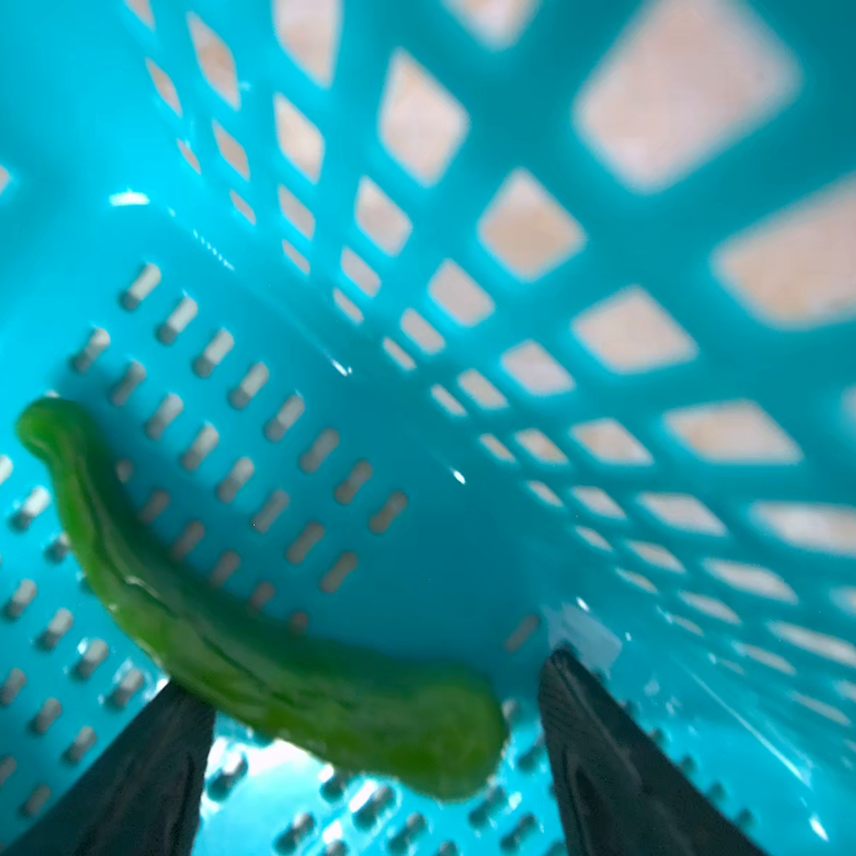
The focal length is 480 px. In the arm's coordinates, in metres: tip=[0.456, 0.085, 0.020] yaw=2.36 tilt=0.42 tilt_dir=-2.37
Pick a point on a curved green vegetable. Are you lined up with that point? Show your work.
Curved green vegetable: at (245, 630)
Spot straight below the gripper: (370, 680)
Gap right in the image ≈ -0.024 m
Gap up in the image ≈ 0.010 m
Image right, in the arm's axes = (cos(yaw), sin(yaw)) = (cos(2.36), sin(2.36)) = (-0.710, 0.704)
Image up, in the arm's axes = (-sin(yaw), cos(yaw)) = (-0.704, -0.710)
Move = gap right * image right + gap up * image up = -0.024 * (-0.710, 0.704) + 0.010 * (-0.704, -0.710) = (0.010, -0.024) m
New position = tip + move = (0.456, 0.085) + (0.010, -0.024) = (0.466, 0.061) m
Length of the move = sqrt(0.010^2 + (-0.024)^2) = 0.026 m
Lined up (within 0.02 m)? 0.026 >= 0.02, so no
